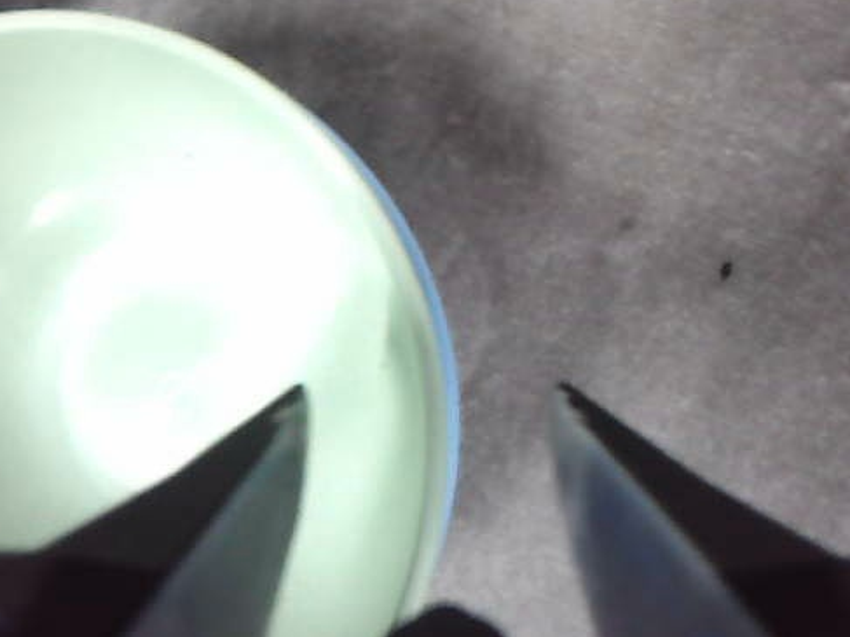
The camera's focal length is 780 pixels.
In the gripper's forward direction, the gap from the tips to the green bowl at [123, 342] measures 53 mm.
To land the fingertips on the blue bowl at [447, 390], translate the gripper 3 mm to the right, 1 mm up and 2 mm forward.
Lining my fingers up with the green bowl at [123, 342] takes a sideways move of 74 mm to the left.
